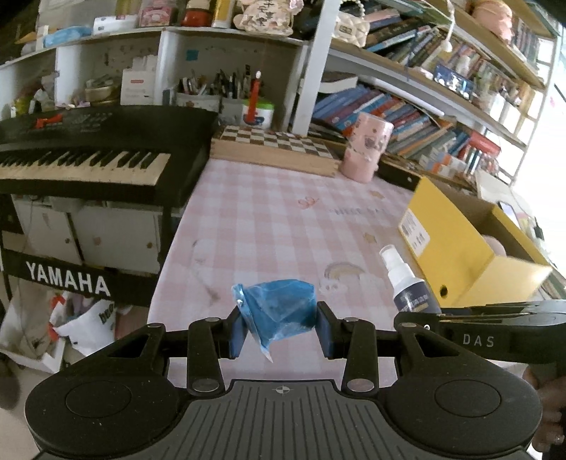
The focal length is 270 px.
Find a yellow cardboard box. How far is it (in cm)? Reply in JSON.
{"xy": [443, 225], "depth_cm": 34.7}
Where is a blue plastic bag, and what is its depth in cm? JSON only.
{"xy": [279, 309], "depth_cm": 12.3}
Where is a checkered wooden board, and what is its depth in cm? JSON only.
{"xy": [286, 141], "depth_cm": 57.7}
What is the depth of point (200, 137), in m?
0.509
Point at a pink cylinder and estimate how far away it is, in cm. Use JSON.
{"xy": [370, 136], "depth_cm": 54.1}
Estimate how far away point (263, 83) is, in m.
0.772
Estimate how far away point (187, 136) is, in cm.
50.2
